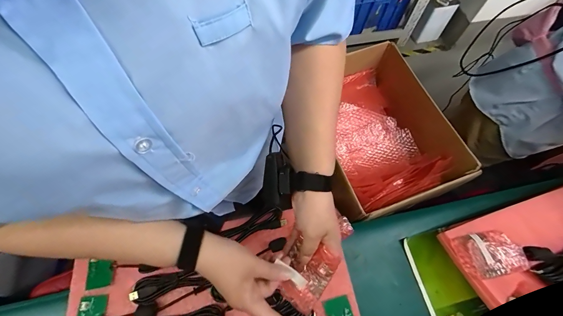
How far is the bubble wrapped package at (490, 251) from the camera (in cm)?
44.9
